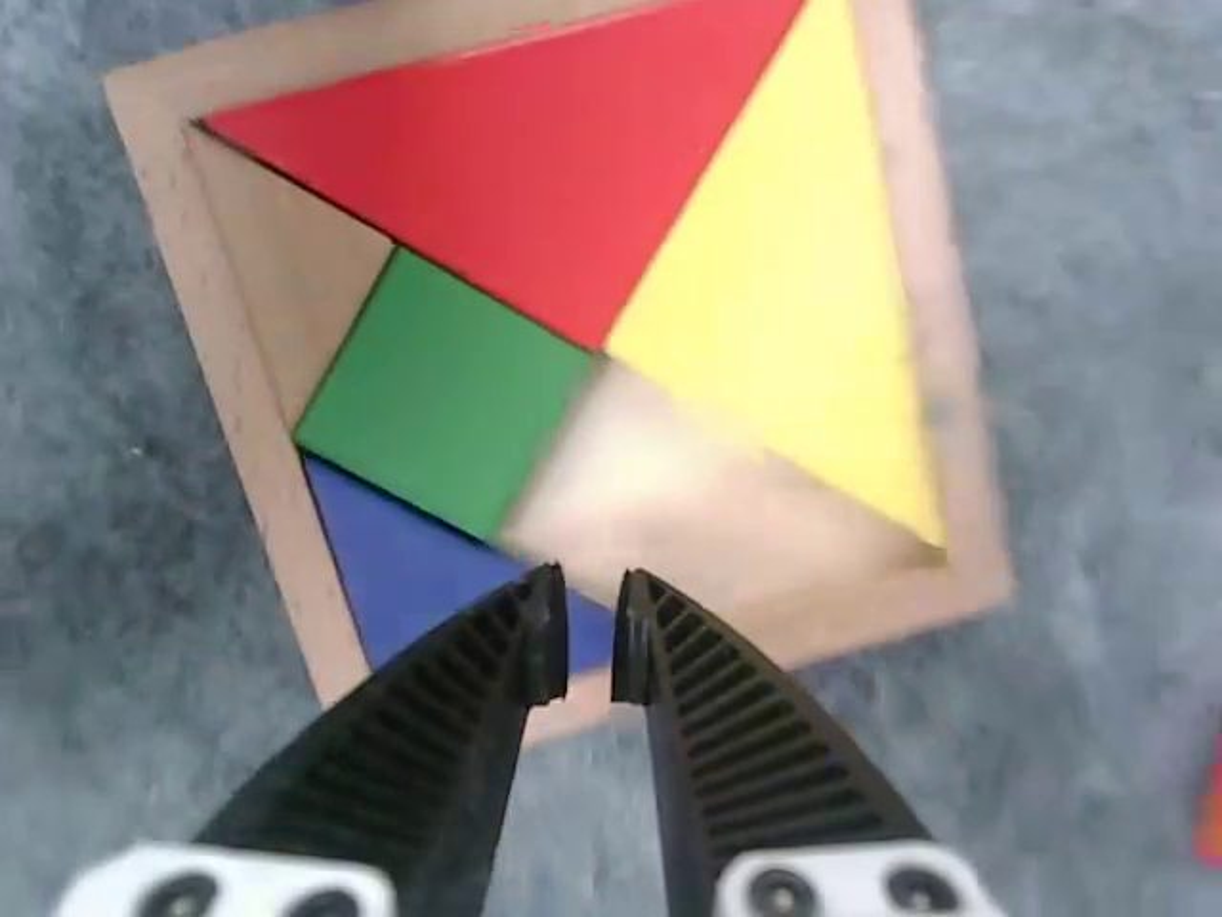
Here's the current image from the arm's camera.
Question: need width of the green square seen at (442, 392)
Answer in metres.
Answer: 0.04

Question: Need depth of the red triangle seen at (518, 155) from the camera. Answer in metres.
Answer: 0.13

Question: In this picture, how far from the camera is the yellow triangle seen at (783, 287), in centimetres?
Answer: 14

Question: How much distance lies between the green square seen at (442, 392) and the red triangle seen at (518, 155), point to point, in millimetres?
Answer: 38

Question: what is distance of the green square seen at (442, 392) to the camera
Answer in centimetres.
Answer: 14

